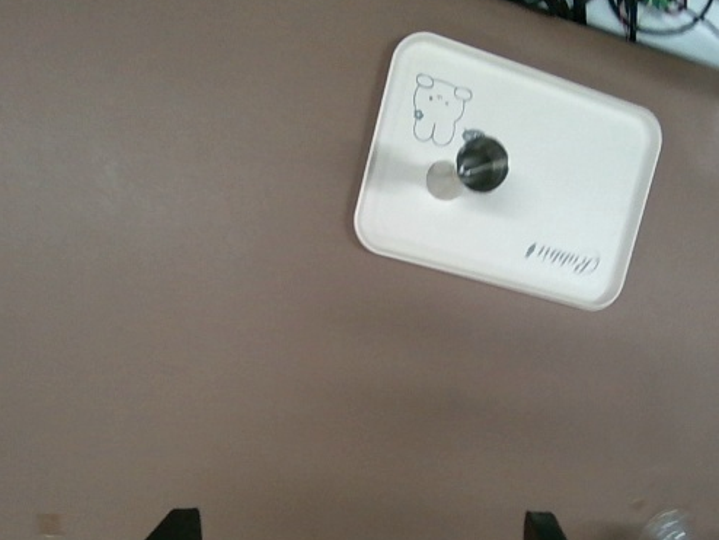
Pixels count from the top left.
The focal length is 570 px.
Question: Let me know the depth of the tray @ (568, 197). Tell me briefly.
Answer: Estimated at 0.61 m.

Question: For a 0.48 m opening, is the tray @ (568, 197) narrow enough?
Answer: yes

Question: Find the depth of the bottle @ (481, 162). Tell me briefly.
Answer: It's about 0.47 m away.

